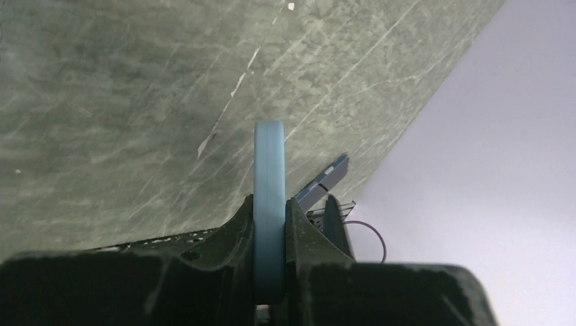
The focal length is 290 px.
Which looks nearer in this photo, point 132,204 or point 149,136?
point 149,136

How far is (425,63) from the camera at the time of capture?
53.7 centimetres

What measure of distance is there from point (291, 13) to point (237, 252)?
0.221m

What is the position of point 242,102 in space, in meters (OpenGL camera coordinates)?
(-0.041, 0.056, -0.266)

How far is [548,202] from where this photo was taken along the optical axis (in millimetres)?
622

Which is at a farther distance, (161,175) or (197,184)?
(197,184)

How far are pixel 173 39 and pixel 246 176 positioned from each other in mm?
189

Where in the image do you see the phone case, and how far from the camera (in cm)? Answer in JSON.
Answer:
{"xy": [270, 197], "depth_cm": 10.5}

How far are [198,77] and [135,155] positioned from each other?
2.99 inches

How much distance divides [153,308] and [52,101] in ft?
0.596

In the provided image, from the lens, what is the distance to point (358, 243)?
82.9cm

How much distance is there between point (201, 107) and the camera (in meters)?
0.237

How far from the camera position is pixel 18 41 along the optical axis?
0.446 feet

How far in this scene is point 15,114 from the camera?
0.501 ft

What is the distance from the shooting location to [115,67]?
17.2 cm

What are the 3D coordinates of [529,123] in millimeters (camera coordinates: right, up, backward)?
(538, 91, -644)

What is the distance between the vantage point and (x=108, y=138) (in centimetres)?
19.7

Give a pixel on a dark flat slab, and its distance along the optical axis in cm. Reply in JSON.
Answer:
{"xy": [327, 182], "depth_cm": 53.0}

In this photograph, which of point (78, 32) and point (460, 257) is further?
point (460, 257)
